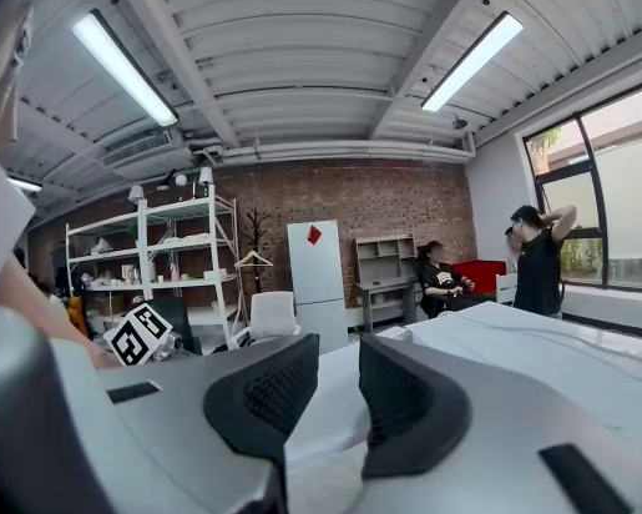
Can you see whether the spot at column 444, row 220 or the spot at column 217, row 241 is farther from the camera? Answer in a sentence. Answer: The spot at column 444, row 220 is the more distant one.
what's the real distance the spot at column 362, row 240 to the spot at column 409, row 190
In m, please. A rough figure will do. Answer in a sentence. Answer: The distance is about 1.2m.
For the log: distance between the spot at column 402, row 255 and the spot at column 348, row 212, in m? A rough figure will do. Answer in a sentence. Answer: It comes to 1.0m.
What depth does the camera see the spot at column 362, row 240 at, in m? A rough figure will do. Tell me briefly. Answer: Approximately 2.5m.
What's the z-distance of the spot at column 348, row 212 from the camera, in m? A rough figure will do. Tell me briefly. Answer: 2.6m.
